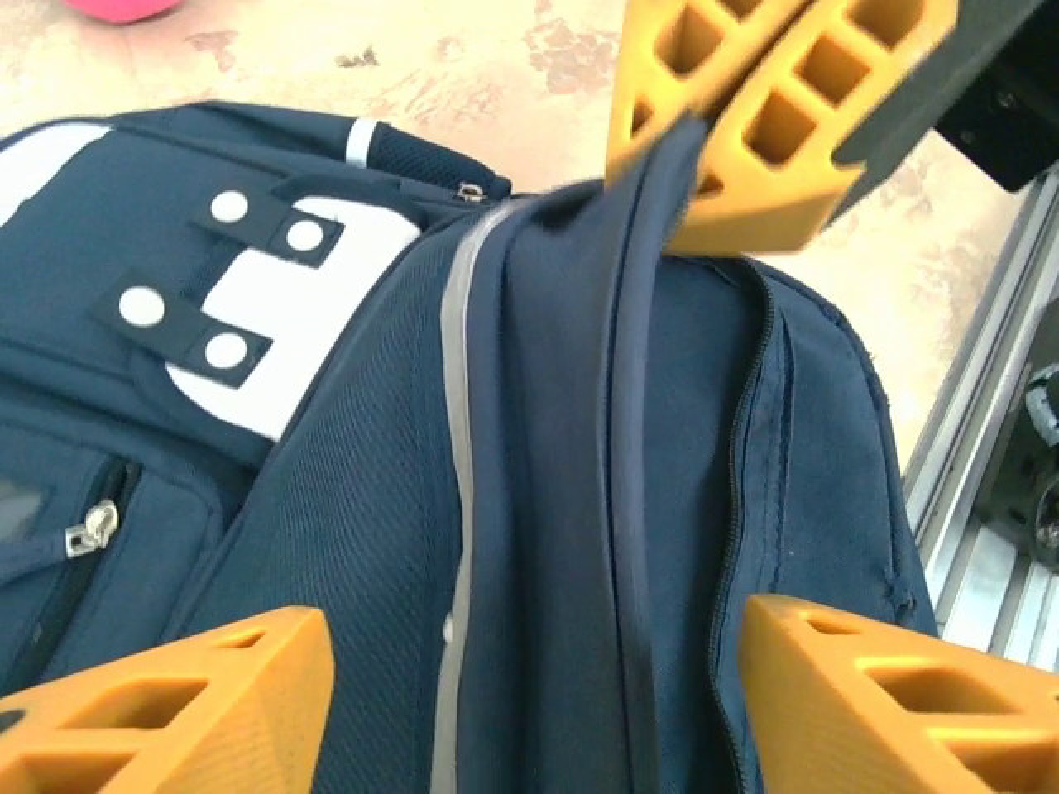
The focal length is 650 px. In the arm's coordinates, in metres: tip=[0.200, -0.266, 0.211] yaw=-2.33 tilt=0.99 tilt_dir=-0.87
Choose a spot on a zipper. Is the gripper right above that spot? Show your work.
Zipper: pixel (75, 550)
Going straight down, the gripper lands at: (470, 705)
Gap right in the picture ≈ -0.123 m
Gap up in the picture ≈ 0.039 m
Picture right, in the arm's axes = (cos(yaw), sin(yaw)) = (cos(-2.33), sin(-2.33)) = (-0.688, -0.725)
Picture up, in the arm's axes = (-sin(yaw), cos(yaw)) = (0.725, -0.688)
Move = gap right × picture right + gap up × picture up = -0.123 × (-0.688, -0.725) + 0.039 × (0.725, -0.688) = (0.113, 0.062) m
Target = tip + move = (0.200, -0.266) + (0.113, 0.062) = (0.313, -0.204) m
Distance to move = √(0.113² + 0.062²) = 0.129 m
Lined up (within 0.02 m)? 0.129 ≥ 0.02, so no
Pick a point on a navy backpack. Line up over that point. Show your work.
Navy backpack: pixel (273, 404)
Going straight down, the gripper lands at: (470, 705)
Gap right in the picture ≈ -0.073 m
Gap up in the picture ≈ 0.092 m
Picture right, in the arm's axes = (cos(yaw), sin(yaw)) = (cos(-2.33), sin(-2.33)) = (-0.688, -0.725)
Picture up, in the arm's axes = (-sin(yaw), cos(yaw)) = (0.725, -0.688)
Move = gap right × picture right + gap up × picture up = -0.073 × (-0.688, -0.725) + 0.092 × (0.725, -0.688) = (0.117, -0.010) m
Target = tip + move = (0.200, -0.266) + (0.117, -0.010) = (0.317, -0.276) m
Distance to move = √(0.117² + (-0.010)²) = 0.117 m
Already lined up (within 0.02 m)? 0.117 ≥ 0.02, so no
